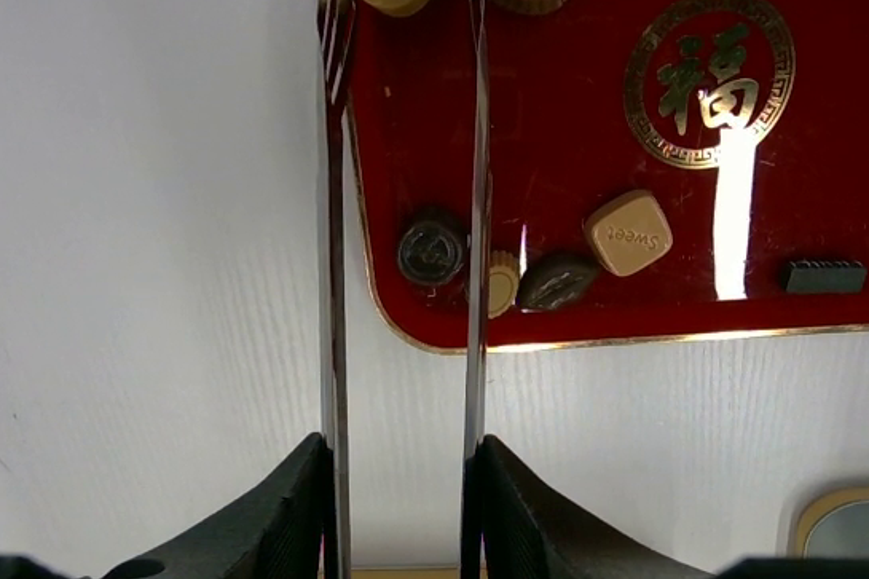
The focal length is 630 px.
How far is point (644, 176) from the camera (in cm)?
22.2
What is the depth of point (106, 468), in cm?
29.6
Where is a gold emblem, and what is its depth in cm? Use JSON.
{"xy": [710, 67], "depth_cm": 20.6}
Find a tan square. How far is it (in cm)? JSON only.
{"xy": [629, 235], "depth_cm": 22.1}
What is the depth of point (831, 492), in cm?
26.6
